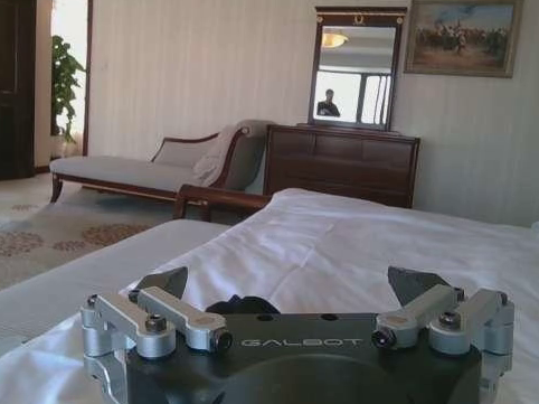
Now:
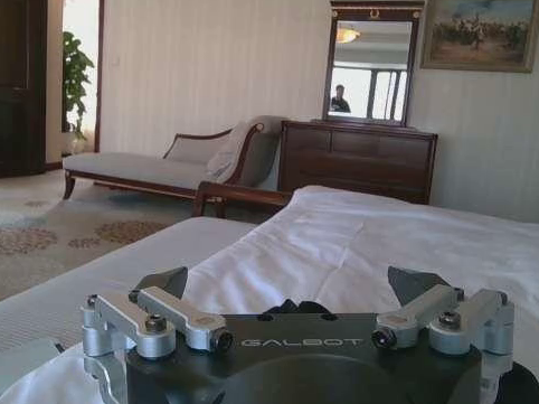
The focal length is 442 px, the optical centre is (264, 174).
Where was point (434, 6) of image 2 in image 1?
[417, 12]
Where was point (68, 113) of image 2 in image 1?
[58, 117]
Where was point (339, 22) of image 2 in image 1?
[325, 28]
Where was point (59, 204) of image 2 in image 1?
[46, 207]
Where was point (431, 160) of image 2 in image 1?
[413, 164]
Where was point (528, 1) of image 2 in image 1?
[508, 8]
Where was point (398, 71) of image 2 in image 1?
[384, 75]
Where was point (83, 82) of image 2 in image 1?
[72, 85]
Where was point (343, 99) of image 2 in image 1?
[332, 103]
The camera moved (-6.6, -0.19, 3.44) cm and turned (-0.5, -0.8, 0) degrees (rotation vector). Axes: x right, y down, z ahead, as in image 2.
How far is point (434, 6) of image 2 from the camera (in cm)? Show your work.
In image 1: (417, 12)
Lens distortion: small
Without the rotation = (417, 12) rotated by (0.5, 0.8, 0) degrees = (424, 7)
Parallax in x = 424 - 434 = -10 px
Pixels from centre = 424 - 264 = 160 px
Depth = (focal length * move right - pixels from centre * move ahead) / parallax = (442 * (-6.6) - 160 * 3.44) / (-10) = (-2917.2 - 550.4) / (-10) = -3467.6 / (-10) = 346.8 cm
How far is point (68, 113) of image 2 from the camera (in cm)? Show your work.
In image 1: (58, 117)
Lens distortion: small
Without the rotation = (58, 117) rotated by (0.5, 0.8, 0) degrees = (65, 113)
Parallax in x = 65 - 68 = -3 px, too small to triangulate
Depth by eye: about 513.8 cm
